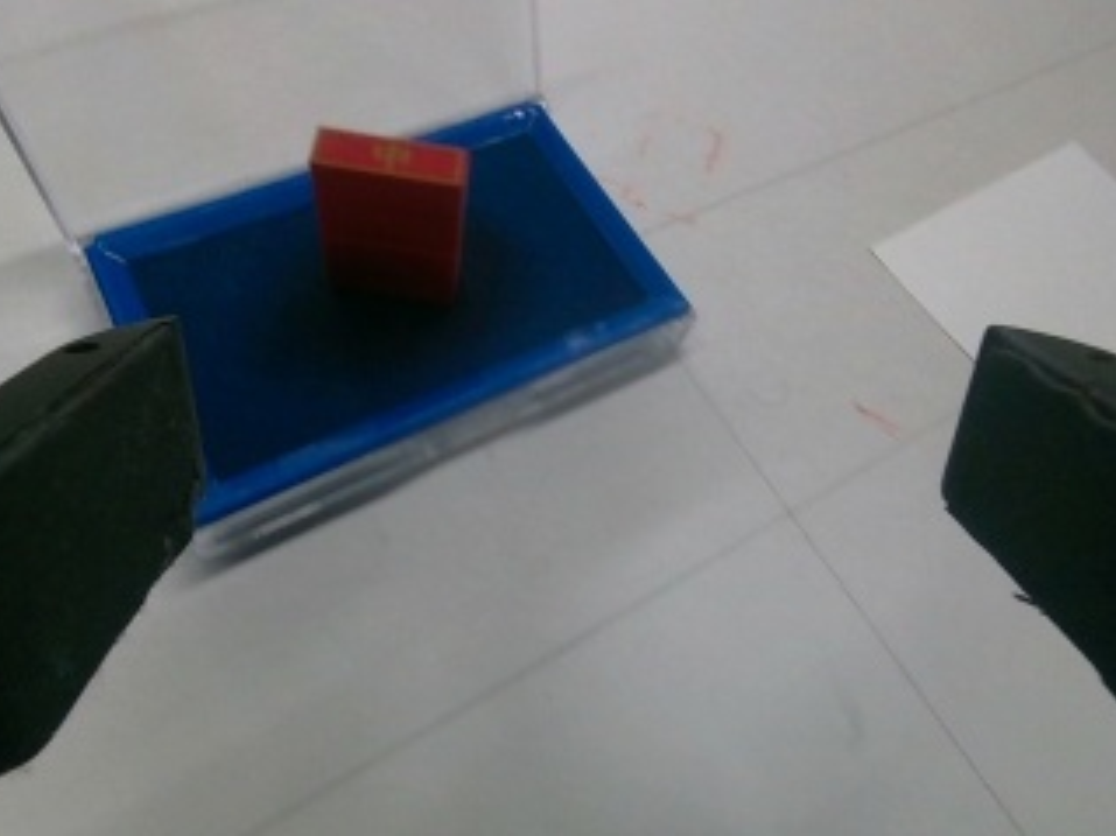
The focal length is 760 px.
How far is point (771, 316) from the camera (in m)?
0.22
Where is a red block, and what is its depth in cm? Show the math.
Pixel: (390, 180)
Endpoints: (316, 207), (462, 225)
Size in pixels = sqrt((462 - 316)**2 + (225 - 207)**2) = 147 px
True size ~ 3.2 cm
Depth = focal length * true size / size in pixels = 760 * 3.2 / 147 = 16.5 cm
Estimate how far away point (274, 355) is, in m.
0.18
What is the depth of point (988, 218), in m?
0.25
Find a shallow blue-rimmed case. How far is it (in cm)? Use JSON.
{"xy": [355, 386], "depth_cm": 17.9}
